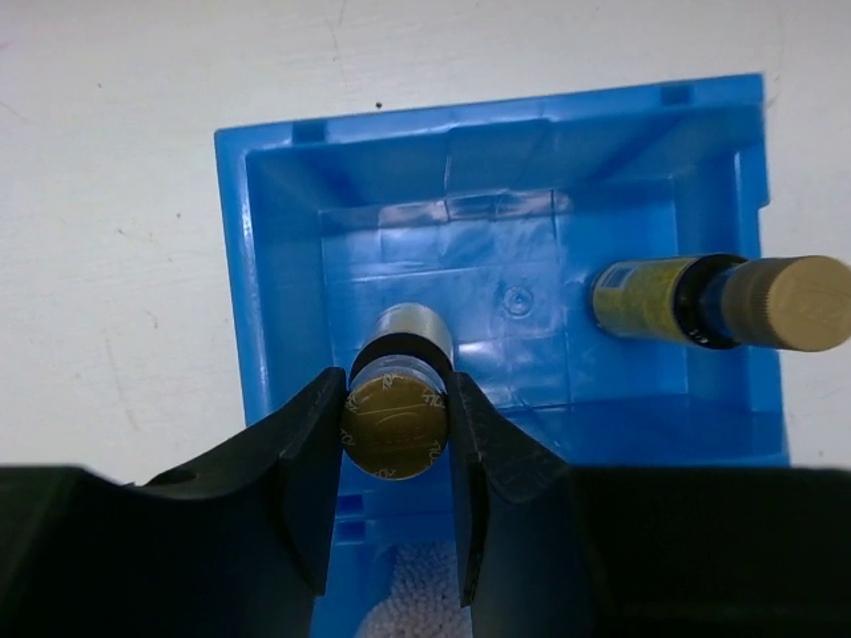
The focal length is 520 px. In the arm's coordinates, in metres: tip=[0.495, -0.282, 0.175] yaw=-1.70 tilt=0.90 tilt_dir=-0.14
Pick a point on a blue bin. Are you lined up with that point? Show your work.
Blue bin: at (483, 213)
Spot straight below the gripper: (396, 382)
Gap right in the picture ≈ 0.044 m
Gap up in the picture ≈ 0.082 m
Picture right, in the arm's axes = (cos(yaw), sin(yaw)) = (cos(-1.70), sin(-1.70)) = (-0.129, -0.992)
Picture up, in the arm's axes = (-sin(yaw), cos(yaw)) = (0.992, -0.129)
Move = gap right · picture right + gap up · picture up = 0.044 · (-0.129, -0.992) + 0.082 · (0.992, -0.129) = (0.076, -0.054) m
New position = tip + move = (0.495, -0.282) + (0.076, -0.054) = (0.571, -0.336) m
Length of the move = √(0.076² + (-0.054)²) = 0.093 m
Lined up (within 0.02 m)? 0.093 ≥ 0.02, so no
